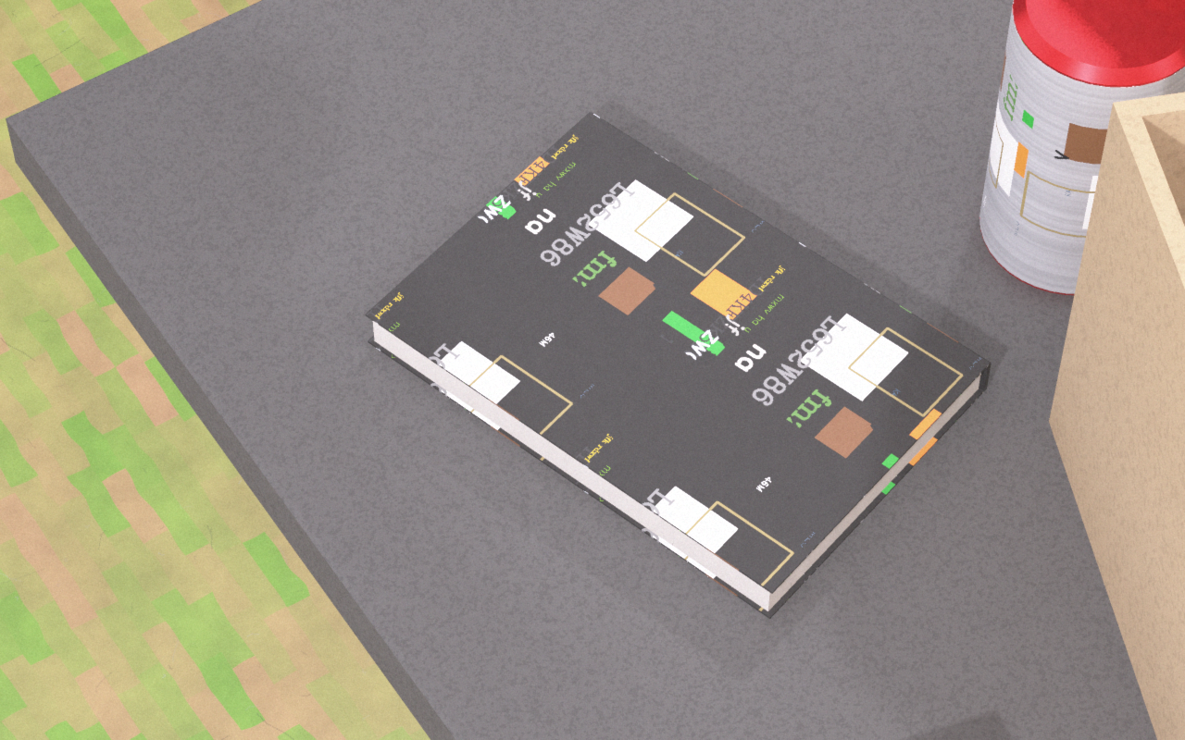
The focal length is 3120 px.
what depth is the book at (679, 360) at 110.3 centimeters
What depth would a depth sensor at the camera report for the can at (1066, 122)? 106.5 centimeters
Please report the distance between the lens and the spot at pixel (1092, 524). 107.0 centimeters
Estimate, in the real 3D scene, the distance from the can at (1066, 122) to the book at (679, 360). 15.8 centimeters
Which lies at the greater depth: the spot at pixel (85, 482) or the spot at pixel (1162, 16)? the spot at pixel (85, 482)
How far away from the viewer does the spot at pixel (438, 321) sit? 111.3 centimeters
The spot at pixel (647, 510) is how far from the camera? 107.0 centimeters
Say the depth of the spot at pixel (704, 289). 112.2 centimeters
